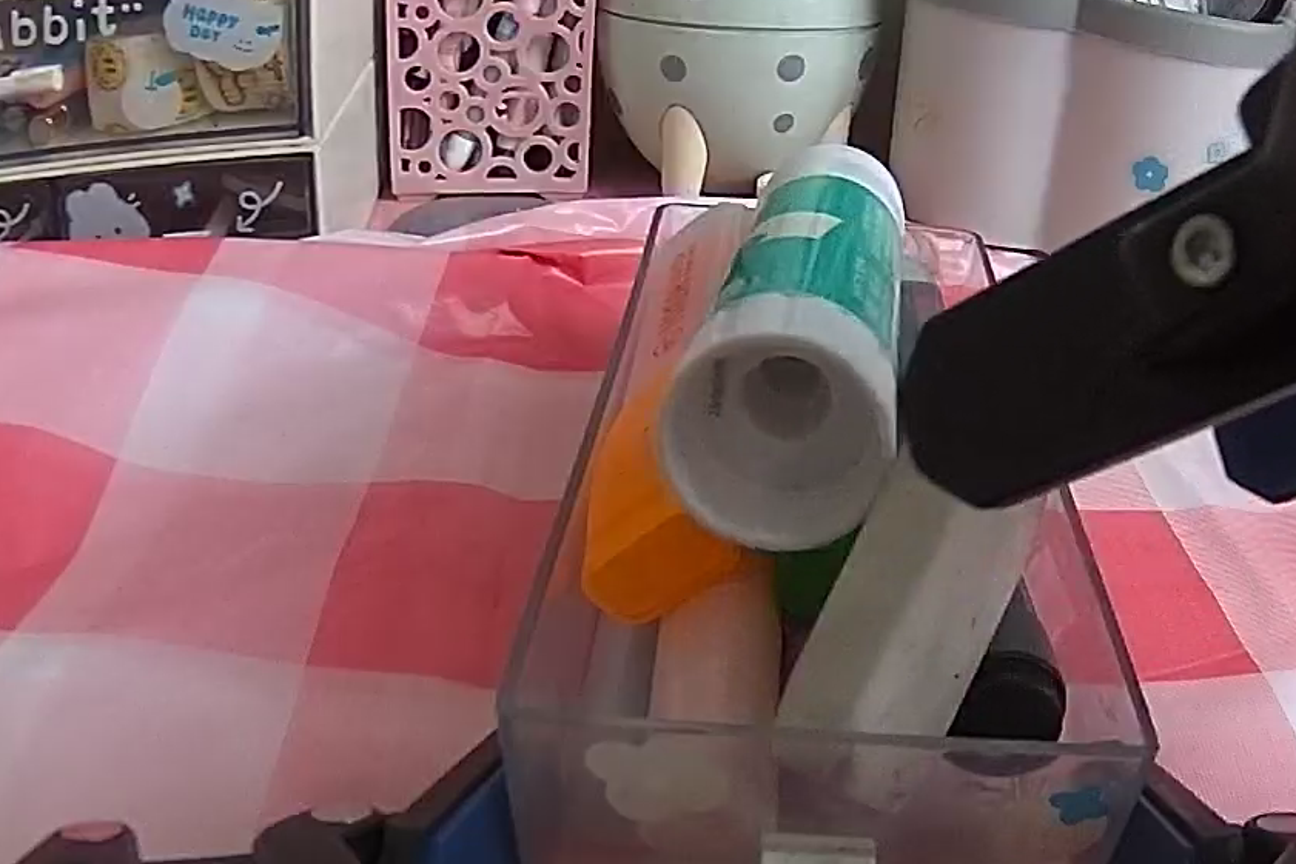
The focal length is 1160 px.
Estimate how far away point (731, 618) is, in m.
0.14
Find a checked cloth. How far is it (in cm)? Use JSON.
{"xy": [36, 533], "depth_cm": 18.0}
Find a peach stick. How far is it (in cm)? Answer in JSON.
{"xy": [721, 656], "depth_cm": 13.8}
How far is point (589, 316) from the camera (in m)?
0.28
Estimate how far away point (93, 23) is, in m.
0.22
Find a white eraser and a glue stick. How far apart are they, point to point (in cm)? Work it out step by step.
White eraser: at (914, 610), depth ≈ 12.6 cm
Glue stick: at (799, 364), depth ≈ 13.7 cm
Difference in the image plane ≈ 3.1 cm
Depth difference = 13.7 − 12.6 = 1.1 cm
Straight-line distance = √(difference in the image plane² + depth difference²) = √(3.1² + 1.1²) = 3.3 cm
